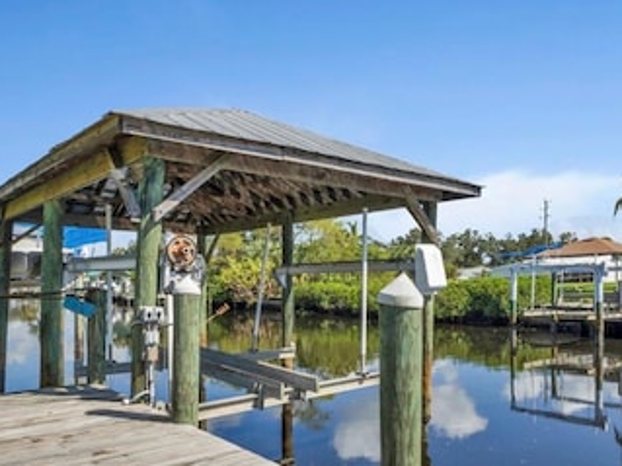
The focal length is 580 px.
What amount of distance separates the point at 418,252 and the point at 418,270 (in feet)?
0.56

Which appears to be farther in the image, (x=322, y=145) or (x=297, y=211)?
(x=297, y=211)

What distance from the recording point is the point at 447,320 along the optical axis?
94.3 ft

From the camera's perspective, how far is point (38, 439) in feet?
14.8

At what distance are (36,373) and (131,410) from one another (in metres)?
11.4

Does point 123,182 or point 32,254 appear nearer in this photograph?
point 123,182

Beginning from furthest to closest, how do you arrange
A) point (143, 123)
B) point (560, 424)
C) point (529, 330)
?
1. point (529, 330)
2. point (560, 424)
3. point (143, 123)

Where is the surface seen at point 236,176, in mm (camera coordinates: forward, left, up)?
(9087, 1087, 827)

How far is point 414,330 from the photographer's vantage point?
299 cm

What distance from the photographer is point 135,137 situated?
571 centimetres

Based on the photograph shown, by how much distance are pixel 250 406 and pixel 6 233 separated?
6313mm

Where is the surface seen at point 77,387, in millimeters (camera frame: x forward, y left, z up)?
(6817, 2662, -1789)

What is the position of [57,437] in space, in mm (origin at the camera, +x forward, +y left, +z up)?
(4567, 1945, -1596)

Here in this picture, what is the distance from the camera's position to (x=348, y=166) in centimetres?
670

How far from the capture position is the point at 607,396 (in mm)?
11913

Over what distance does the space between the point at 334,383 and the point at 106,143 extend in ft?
12.0

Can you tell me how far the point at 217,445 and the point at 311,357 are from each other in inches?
571

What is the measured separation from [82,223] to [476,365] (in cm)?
1102

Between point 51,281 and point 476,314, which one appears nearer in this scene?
point 51,281

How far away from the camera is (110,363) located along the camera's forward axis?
6.93 meters

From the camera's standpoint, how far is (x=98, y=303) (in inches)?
275

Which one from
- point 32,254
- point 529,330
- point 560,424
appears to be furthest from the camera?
point 529,330

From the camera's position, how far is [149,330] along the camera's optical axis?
5.40m
